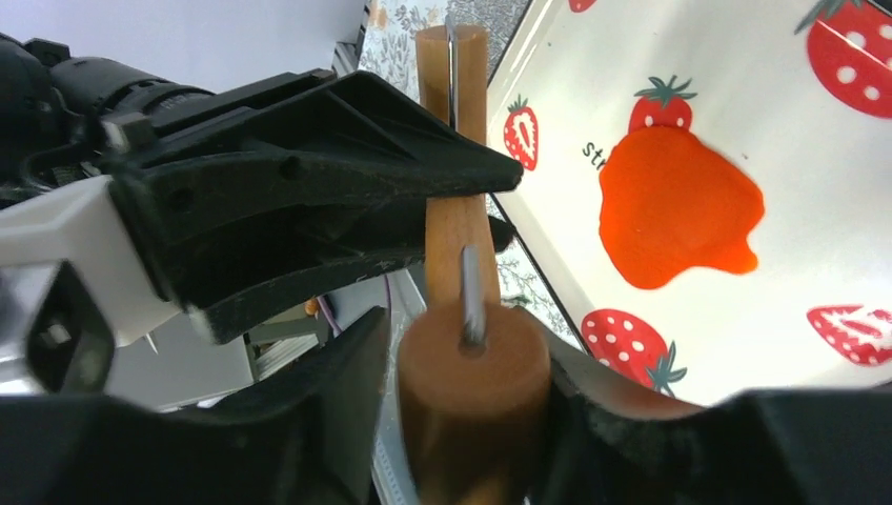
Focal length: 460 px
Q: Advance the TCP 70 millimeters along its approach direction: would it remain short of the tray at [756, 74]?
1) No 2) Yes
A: 2
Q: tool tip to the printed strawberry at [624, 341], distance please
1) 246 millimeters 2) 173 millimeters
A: 1
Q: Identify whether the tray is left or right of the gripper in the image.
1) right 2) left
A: 1
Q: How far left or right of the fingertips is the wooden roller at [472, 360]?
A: 5 millimeters to the right
